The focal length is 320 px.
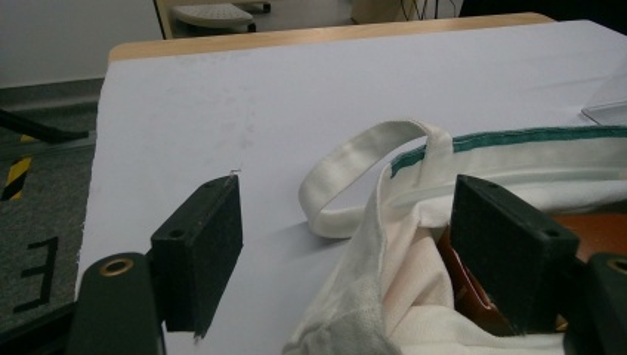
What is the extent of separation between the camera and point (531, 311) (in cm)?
6.9

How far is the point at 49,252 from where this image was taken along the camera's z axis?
83.9cm

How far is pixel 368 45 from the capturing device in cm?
44.2

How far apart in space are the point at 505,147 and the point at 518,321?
16.0cm

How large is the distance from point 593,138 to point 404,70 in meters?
0.228

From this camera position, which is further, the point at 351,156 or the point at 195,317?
the point at 351,156

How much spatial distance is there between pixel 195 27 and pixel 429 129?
1.864m

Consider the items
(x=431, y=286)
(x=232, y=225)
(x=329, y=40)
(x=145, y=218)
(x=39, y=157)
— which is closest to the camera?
(x=232, y=225)

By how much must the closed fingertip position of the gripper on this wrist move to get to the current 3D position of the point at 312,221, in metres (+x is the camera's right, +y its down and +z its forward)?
(-0.010, 0.020, 0.093)

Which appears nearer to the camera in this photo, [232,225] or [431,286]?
[232,225]

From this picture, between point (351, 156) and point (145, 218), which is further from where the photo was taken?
point (145, 218)

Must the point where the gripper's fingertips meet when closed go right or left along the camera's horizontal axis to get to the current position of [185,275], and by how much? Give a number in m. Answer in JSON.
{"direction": "left", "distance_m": 0.037}

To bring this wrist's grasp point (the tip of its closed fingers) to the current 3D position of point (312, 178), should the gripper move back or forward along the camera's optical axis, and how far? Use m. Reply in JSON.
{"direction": "forward", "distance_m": 0.086}

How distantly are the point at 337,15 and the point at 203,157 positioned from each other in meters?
2.031

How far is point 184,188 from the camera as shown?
0.802ft

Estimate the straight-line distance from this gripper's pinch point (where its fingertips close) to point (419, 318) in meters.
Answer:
0.079

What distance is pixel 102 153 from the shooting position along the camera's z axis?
0.866 feet

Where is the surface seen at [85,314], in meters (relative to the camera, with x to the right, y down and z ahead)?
(-0.038, 0.023, 0.052)

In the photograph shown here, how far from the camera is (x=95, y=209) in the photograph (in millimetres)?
225

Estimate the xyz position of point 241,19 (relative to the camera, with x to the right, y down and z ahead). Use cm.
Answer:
(-38.0, -83.1, 168.4)

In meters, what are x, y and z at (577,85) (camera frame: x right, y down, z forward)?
(0.336, -0.118, 0.406)

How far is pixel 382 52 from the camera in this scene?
42.8 cm

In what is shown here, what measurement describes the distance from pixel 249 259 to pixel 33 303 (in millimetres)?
856

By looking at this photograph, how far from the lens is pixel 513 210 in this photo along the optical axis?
0.252 feet

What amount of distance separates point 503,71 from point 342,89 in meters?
0.226

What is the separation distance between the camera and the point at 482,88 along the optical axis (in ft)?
1.257

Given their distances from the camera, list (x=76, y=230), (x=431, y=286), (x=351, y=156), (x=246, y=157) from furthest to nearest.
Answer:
(x=76, y=230)
(x=246, y=157)
(x=351, y=156)
(x=431, y=286)
